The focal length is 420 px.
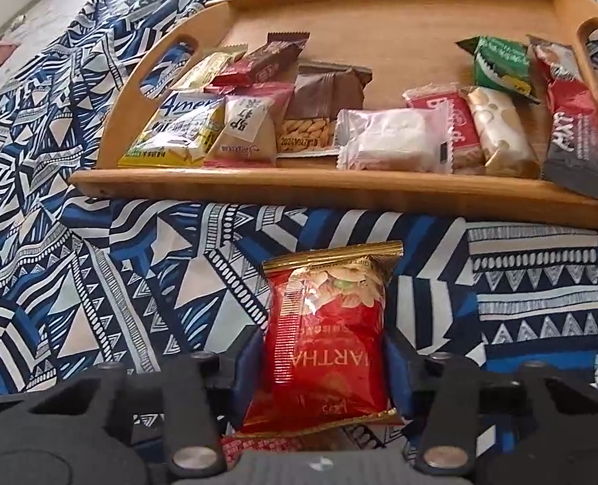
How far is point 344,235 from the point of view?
0.201 m

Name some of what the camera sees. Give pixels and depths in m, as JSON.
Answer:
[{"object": "red nut bag", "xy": [324, 331], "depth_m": 0.129}, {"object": "wooden tray", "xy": [385, 195], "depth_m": 0.193}]

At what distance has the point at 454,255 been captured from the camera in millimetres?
184

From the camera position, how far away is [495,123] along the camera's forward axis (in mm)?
193

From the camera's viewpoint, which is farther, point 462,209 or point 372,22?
point 372,22

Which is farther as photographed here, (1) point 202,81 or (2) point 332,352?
(1) point 202,81

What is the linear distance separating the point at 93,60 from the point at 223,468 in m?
0.451

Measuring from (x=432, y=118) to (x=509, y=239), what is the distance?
72mm

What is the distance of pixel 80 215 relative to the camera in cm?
27.2

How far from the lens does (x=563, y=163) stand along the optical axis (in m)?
0.164

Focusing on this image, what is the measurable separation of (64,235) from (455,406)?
28.2cm

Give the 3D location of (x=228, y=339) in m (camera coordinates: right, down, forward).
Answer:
(-0.033, 0.045, 0.195)

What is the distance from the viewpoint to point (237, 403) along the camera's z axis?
0.091 meters

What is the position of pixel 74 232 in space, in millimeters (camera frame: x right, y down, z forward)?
(-156, -6, 269)

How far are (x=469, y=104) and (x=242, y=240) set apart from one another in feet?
0.462

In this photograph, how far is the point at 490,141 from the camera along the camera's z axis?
0.189 m

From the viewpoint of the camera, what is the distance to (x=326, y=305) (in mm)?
136

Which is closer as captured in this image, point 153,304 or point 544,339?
point 544,339
